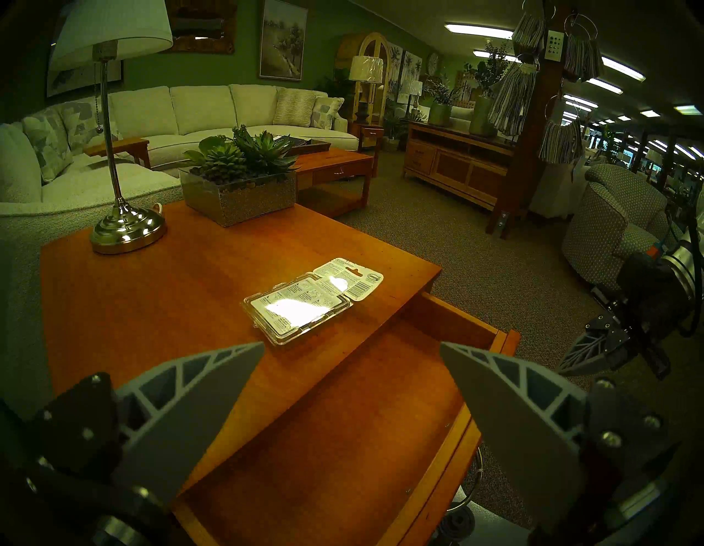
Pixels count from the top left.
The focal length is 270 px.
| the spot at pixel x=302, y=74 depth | 130.2 in. |
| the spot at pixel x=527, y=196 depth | 86.4 in. |
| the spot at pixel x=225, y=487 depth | 10.0 in. |
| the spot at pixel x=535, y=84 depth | 61.6 in. |
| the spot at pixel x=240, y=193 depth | 21.0 in. |
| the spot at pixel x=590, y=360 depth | 9.7 in. |
